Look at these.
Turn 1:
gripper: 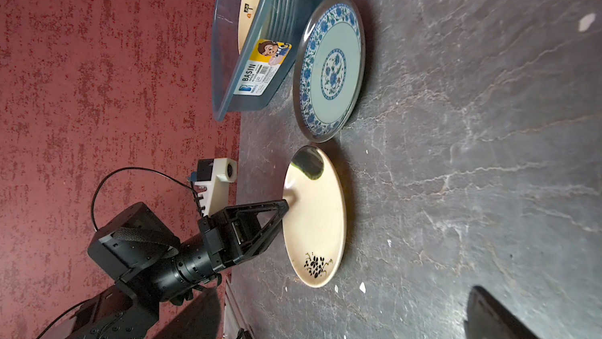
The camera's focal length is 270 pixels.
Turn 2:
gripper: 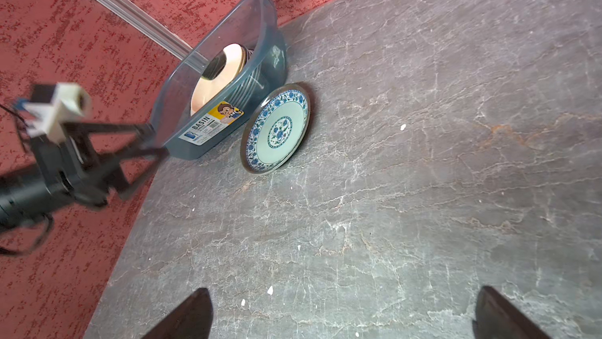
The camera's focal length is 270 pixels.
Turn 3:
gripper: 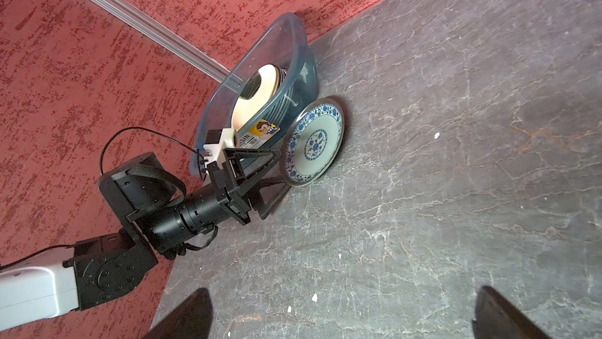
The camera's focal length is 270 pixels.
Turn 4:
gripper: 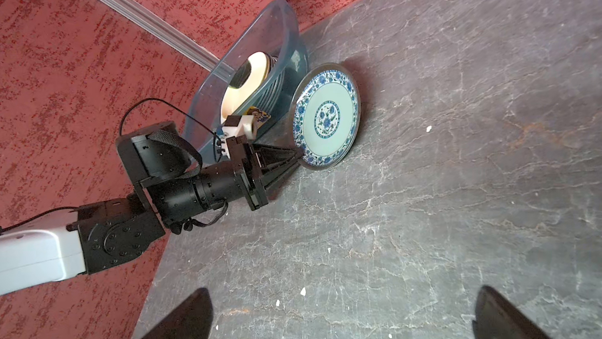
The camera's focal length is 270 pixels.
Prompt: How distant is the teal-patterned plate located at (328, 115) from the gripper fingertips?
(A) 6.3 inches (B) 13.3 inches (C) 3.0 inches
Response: B

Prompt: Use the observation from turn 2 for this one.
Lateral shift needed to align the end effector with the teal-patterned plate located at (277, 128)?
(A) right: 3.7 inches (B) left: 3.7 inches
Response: B

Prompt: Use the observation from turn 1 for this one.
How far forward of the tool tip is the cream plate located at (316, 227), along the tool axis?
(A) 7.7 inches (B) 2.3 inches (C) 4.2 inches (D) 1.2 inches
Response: A

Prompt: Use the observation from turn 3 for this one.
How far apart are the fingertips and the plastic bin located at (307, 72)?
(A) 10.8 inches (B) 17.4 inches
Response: B

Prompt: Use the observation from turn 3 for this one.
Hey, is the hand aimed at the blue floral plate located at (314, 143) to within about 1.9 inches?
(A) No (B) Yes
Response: A

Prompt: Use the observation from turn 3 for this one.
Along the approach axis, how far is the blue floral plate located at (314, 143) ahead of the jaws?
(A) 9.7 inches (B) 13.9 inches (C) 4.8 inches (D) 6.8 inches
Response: B

